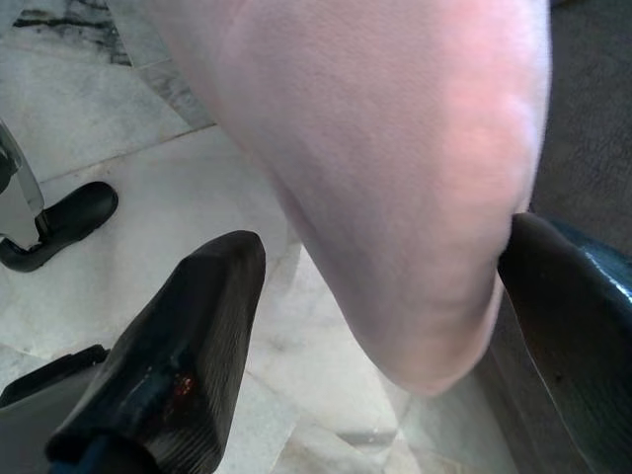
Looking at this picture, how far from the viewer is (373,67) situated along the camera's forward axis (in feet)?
0.235

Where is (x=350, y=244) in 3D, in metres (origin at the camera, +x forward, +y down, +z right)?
(0.091, 0.004, 0.007)

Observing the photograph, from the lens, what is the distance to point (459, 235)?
0.080 m

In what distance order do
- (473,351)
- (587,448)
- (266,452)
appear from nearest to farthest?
(587,448)
(473,351)
(266,452)

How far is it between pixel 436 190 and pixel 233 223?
2.087 ft

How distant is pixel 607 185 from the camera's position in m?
0.298

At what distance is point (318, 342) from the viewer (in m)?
0.678

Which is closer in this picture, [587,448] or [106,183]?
[587,448]

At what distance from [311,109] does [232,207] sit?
635 millimetres

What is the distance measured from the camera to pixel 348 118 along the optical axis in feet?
0.248

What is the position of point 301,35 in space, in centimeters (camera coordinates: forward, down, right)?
(7.6, -3.7, -0.3)

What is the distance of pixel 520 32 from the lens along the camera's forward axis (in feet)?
0.242

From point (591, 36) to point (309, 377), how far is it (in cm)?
58.1

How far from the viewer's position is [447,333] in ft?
0.317

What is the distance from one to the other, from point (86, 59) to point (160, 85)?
0.133m

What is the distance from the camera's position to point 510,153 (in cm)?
7.6

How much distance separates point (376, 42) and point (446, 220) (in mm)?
36

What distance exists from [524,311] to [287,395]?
63.6 cm

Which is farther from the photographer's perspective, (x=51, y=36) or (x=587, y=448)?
(x=51, y=36)

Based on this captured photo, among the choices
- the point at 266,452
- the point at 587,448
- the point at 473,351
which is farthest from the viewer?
the point at 266,452

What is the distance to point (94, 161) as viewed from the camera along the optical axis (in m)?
0.668

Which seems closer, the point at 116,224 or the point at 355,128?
the point at 355,128

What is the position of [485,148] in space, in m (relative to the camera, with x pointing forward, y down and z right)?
(0.074, -0.015, 0.031)
